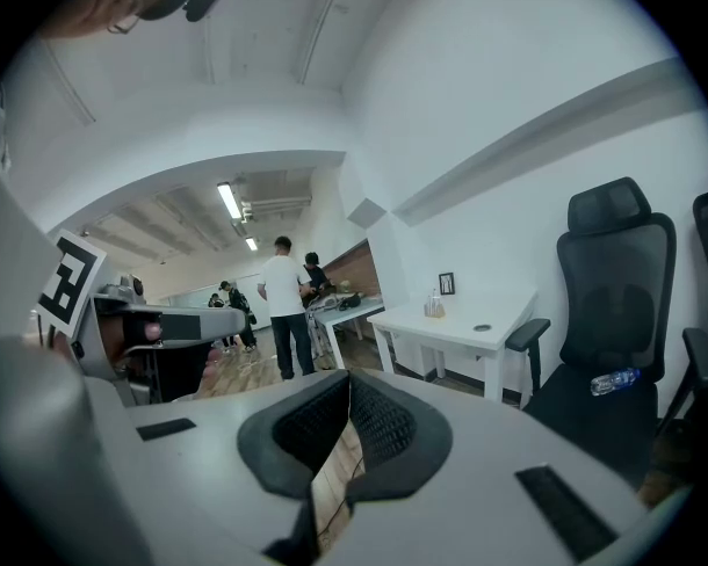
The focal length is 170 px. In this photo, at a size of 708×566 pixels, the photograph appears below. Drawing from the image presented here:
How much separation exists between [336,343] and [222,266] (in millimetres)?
5431

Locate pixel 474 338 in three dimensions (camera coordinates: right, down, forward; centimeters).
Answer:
(38.7, 17.7, 49.0)

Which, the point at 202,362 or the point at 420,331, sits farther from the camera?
the point at 420,331

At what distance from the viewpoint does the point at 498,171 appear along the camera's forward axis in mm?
680

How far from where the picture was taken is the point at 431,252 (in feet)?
4.148

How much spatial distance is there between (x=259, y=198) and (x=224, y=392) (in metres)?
3.479

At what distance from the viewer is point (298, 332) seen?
5.841ft

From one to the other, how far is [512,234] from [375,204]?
3.119 ft

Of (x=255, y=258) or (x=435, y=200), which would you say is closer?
(x=435, y=200)

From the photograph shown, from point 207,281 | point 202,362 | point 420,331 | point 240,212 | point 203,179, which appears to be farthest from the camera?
point 207,281

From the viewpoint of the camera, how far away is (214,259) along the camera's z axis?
4.835 metres

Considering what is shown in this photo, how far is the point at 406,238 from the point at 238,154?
1458 millimetres

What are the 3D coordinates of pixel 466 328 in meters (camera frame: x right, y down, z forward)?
(0.414, 0.169, 0.576)

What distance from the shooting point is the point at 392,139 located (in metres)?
1.062

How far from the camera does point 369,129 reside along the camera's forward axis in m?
1.223

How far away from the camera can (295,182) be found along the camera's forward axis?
3030 mm

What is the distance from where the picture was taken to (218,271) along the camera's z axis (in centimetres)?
485.8

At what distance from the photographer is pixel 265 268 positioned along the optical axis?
175.6 cm

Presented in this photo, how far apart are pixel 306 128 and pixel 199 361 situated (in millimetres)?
1797

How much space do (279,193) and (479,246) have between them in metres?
3.608

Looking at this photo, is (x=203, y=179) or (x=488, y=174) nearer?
(x=488, y=174)

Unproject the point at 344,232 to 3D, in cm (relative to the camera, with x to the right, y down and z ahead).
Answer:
(-13.2, -67.7, 229.8)

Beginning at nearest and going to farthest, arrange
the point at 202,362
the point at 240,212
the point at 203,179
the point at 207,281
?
the point at 202,362, the point at 203,179, the point at 240,212, the point at 207,281
